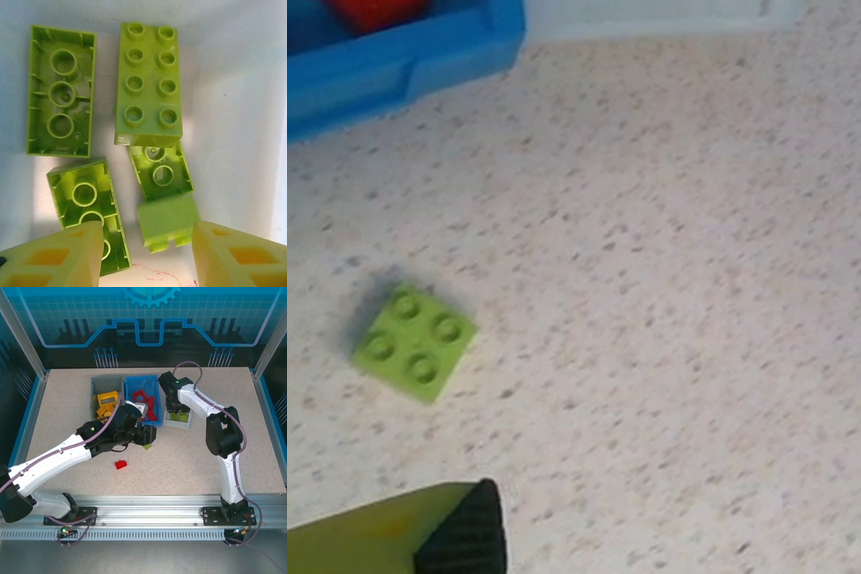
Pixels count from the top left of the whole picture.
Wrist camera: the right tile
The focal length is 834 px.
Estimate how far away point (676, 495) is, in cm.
32.3
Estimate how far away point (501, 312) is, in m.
0.318
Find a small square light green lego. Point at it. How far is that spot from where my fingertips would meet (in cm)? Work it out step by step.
Where the fingertips would meet: pixel (709, 528), depth ~ 9.3 cm
Small square light green lego: pixel (416, 346), depth ~ 28.6 cm
Ahead = object depth - fingertip depth = 28.6 - 9.3 = 19.3 cm
Right of the fingertips ~ -9.9 cm
Down from the fingertips ~ 0.8 cm
Distance = sqrt(ahead**2 + right**2 + down**2) = sqrt(19.3**2 + (-9.9)**2 + 0.8**2) = 21.7 cm
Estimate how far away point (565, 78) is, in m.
0.353
